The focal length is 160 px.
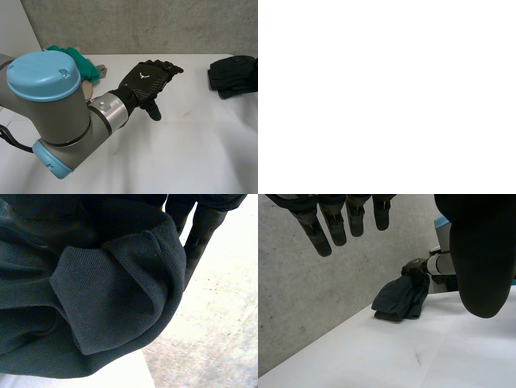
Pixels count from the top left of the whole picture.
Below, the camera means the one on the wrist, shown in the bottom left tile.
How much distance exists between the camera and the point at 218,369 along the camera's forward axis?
719mm

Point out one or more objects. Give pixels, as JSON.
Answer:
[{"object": "cloth", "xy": [109, 303]}]

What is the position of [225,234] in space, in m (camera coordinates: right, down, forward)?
(0.320, -0.179, 0.514)

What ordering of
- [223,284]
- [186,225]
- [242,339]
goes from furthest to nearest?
1. [242,339]
2. [223,284]
3. [186,225]

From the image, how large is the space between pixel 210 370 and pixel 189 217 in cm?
65.7

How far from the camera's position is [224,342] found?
669 mm

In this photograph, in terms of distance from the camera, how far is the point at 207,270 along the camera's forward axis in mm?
545

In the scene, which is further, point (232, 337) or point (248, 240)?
point (232, 337)

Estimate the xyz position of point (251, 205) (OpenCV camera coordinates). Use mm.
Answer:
(392, -265, 498)

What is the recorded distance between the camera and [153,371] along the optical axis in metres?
0.656

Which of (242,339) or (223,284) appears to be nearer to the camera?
(223,284)

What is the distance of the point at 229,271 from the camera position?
0.561m

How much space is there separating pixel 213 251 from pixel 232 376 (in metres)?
0.623

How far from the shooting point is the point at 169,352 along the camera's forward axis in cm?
63.5

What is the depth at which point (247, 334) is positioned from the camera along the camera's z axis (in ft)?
2.218

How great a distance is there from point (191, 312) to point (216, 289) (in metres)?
0.123

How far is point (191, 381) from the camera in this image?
714mm

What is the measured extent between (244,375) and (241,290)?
1.517 ft
